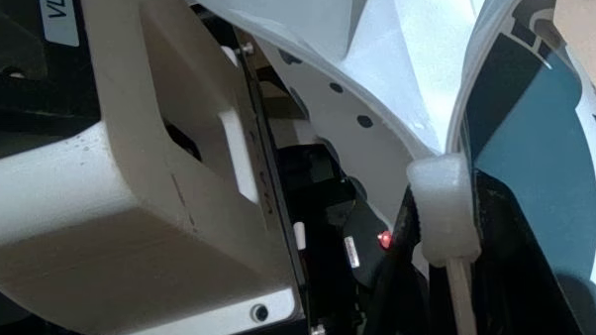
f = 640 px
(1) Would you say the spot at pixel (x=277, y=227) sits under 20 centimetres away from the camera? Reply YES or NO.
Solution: NO.
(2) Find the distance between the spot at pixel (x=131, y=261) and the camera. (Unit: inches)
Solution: 10.7 inches.
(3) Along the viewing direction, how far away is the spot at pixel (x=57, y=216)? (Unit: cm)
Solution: 21.5 centimetres.
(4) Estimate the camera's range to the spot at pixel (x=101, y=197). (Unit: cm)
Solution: 21.2 centimetres.
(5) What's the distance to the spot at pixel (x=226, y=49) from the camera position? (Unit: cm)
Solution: 46.1 centimetres.
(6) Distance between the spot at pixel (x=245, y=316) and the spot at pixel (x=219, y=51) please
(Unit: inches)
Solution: 6.7 inches.
